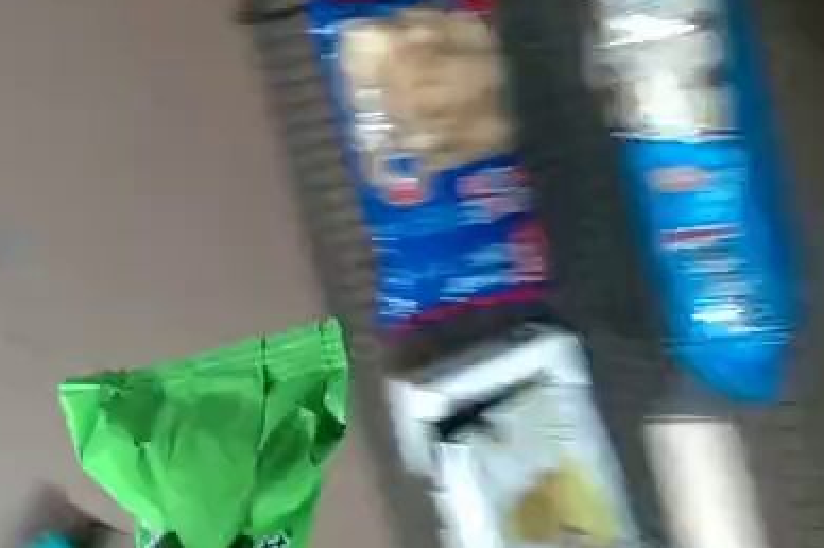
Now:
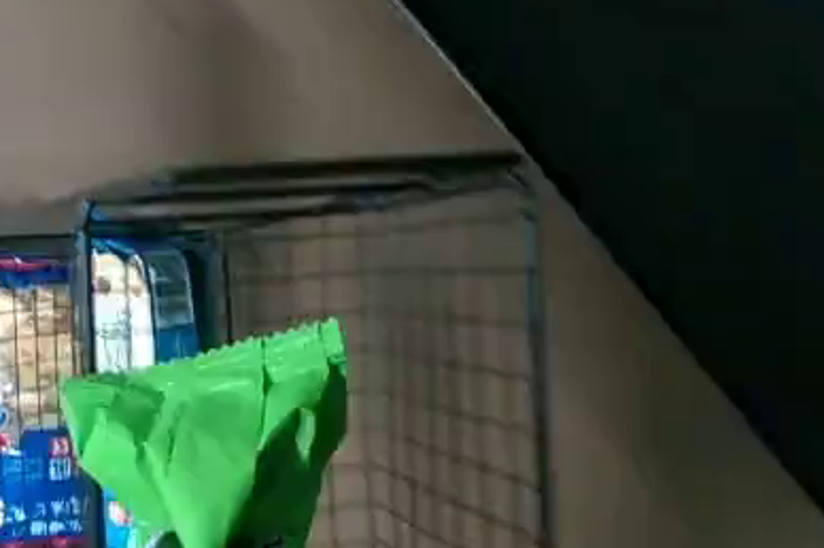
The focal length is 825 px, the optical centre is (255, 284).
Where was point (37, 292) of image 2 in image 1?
[407, 16]
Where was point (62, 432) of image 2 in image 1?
[470, 170]
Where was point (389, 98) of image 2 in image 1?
out of view
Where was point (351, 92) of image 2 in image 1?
out of view
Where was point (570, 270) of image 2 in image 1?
out of view
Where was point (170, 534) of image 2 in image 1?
on the gripper
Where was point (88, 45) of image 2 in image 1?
out of view
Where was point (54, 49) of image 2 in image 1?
out of view
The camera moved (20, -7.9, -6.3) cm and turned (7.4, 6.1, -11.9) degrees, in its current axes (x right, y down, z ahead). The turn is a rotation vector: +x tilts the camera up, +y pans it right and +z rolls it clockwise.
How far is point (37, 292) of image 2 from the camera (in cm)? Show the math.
Match in image 1: (407, 16)
Lens distortion: small
Corrected for the turn = (407, 16) rotated by (-7.4, -6.1, 11.9) degrees = (354, 158)
Disparity in x = 354 − 37 = 317 px
Pixels from centre = 354 − 255 = 99 px
Depth = (focal length × move right − pixels from centre × move ahead) / disparity = (825 × 20 − 99 × (-6.3)) / 317 = (16500 − (-623.7)) / 317 = 17123.7 / 317 = 54.0 cm
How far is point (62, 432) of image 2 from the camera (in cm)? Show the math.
Match in image 1: (470, 170)
Lens distortion: small
Corrected for the turn = (470, 170) rotated by (-7.4, -6.1, 11.9) degrees = (385, 314)
Disparity in x = 385 − 62 = 323 px
Pixels from centre = 385 − 255 = 130 px
Depth = (focal length × move right − pixels from centre × move ahead) / disparity = (825 × 20 − 130 × (-6.3)) / 323 = (16500 − (-819)) / 323 = 17319 / 323 = 53.6 cm
